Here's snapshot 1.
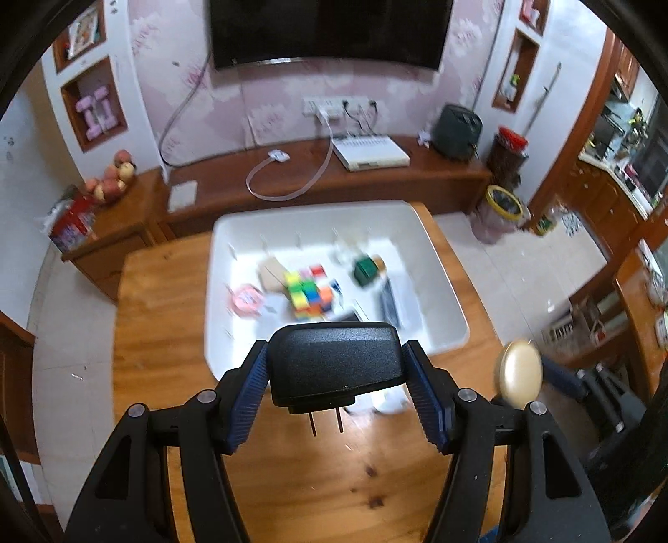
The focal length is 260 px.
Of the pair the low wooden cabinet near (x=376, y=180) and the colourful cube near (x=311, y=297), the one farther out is the low wooden cabinet.
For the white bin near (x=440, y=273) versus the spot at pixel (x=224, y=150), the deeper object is the spot at pixel (x=224, y=150).
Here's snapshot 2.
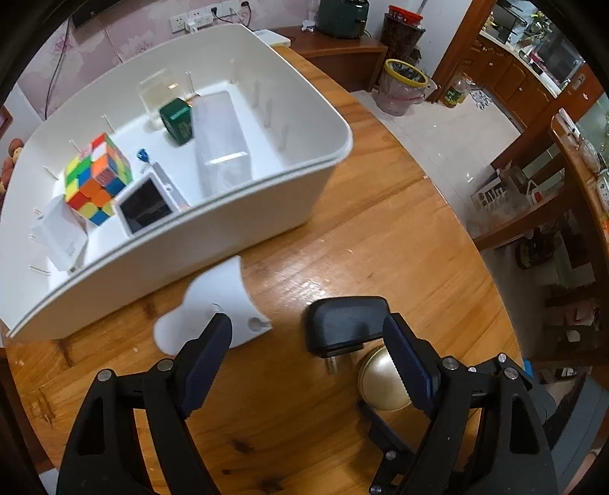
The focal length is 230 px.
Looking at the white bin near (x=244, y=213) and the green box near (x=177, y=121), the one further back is the green box.
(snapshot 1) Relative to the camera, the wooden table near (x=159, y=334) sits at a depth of 32.9 cm.
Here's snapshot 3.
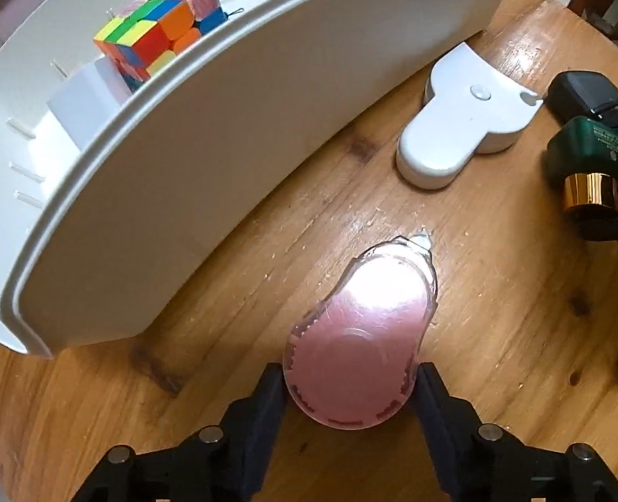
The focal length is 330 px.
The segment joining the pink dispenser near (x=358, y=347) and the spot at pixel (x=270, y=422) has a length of 3.8 cm.
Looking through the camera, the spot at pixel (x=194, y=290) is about 13.4 cm away.
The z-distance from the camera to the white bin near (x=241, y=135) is 9.0 cm.
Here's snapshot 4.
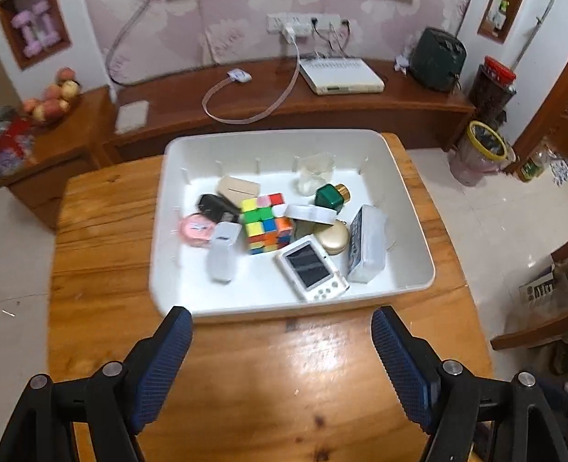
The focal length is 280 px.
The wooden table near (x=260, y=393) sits 29.3 cm from the camera.
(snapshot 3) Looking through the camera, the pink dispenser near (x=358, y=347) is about 10.5 cm away.
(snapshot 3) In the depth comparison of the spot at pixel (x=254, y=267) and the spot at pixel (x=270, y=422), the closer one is the spot at pixel (x=270, y=422).
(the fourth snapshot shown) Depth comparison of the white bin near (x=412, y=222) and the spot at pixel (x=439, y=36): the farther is the spot at pixel (x=439, y=36).
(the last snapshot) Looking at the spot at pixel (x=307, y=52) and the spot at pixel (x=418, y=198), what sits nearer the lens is the spot at pixel (x=418, y=198).
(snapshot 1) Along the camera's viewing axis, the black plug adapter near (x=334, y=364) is 9.5 cm out.
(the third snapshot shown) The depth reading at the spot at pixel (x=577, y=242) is 11.7 cm.
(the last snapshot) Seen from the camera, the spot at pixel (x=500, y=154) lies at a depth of 111.8 cm.
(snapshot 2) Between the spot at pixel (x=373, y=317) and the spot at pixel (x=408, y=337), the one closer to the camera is the spot at pixel (x=408, y=337).
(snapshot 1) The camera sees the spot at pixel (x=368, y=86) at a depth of 100.0 cm.
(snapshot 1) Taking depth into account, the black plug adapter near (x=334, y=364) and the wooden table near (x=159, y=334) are 36.6 cm apart.
